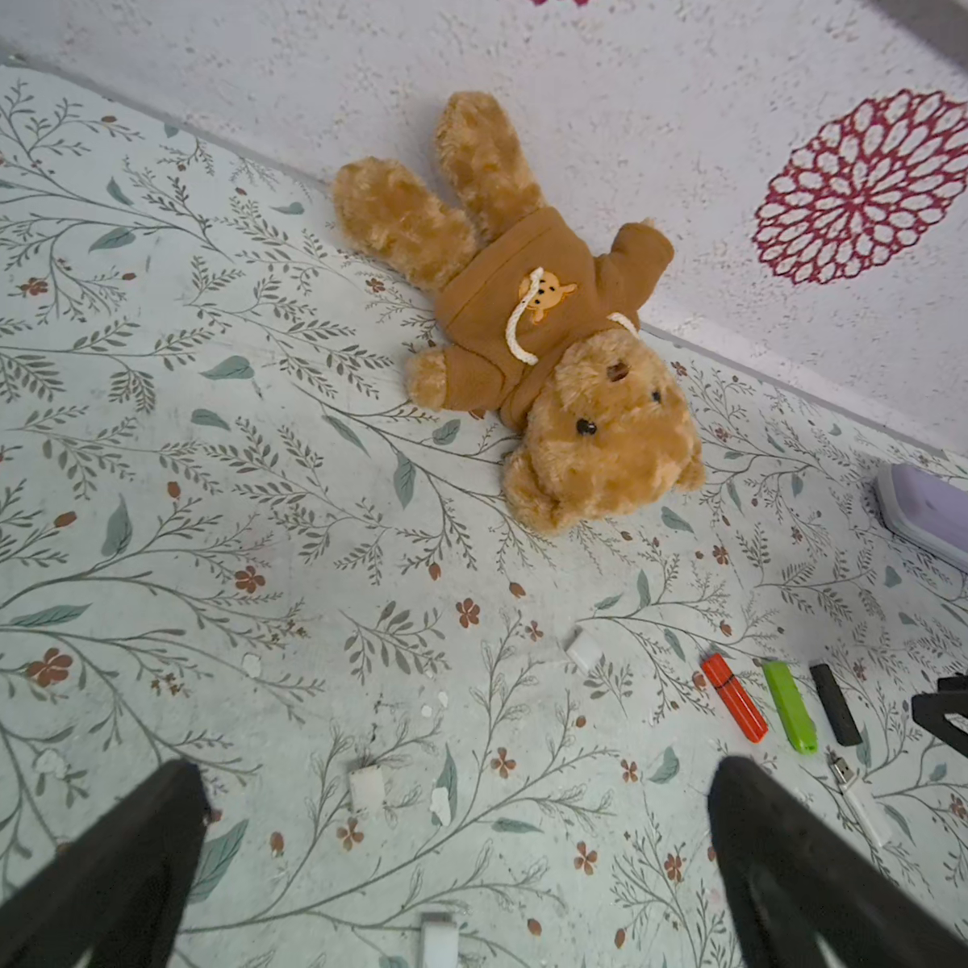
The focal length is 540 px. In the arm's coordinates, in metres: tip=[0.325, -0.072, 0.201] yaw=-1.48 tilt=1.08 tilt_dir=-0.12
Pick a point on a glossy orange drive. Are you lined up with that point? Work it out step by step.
Glossy orange drive: at (715, 667)
Where the gripper would land if lowered straight down: (313, 829)
Error right in the image ≈ 0.257 m
Error up in the image ≈ 0.090 m
Image right, in the arm's axes = (cos(yaw), sin(yaw)) = (cos(-1.48), sin(-1.48)) = (0.091, -0.996)
Image up, in the arm's axes = (-sin(yaw), cos(yaw)) = (0.996, 0.091)
Move = error right * image right + error up * image up = 0.257 * (0.091, -0.996) + 0.090 * (0.996, 0.091) = (0.113, -0.248) m
New position = tip + move = (0.325, -0.072) + (0.113, -0.248) = (0.438, -0.320) m
Distance to move = sqrt(0.113^2 + (-0.248)^2) = 0.273 m
Lined up (within 0.02 m)? 0.273 >= 0.02, so no
